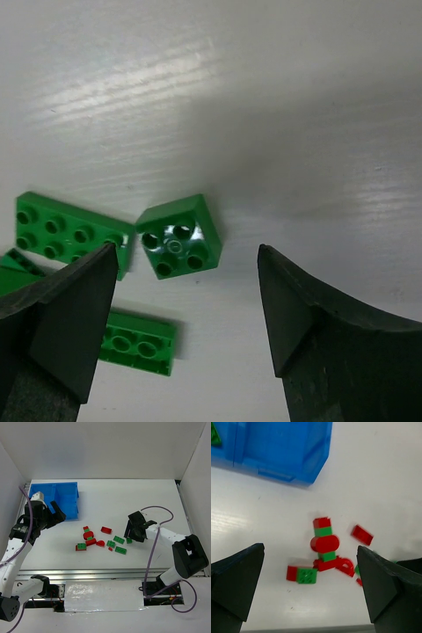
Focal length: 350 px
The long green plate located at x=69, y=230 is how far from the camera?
Approx. 7.0 in
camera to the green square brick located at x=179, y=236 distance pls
Approx. 6.1 in
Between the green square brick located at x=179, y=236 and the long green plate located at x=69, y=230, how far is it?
Approx. 2.5 in
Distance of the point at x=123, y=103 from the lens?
Approx. 6.1 in
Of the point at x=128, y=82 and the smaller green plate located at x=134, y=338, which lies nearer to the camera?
The point at x=128, y=82
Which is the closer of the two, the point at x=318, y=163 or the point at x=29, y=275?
The point at x=318, y=163
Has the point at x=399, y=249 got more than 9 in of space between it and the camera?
No
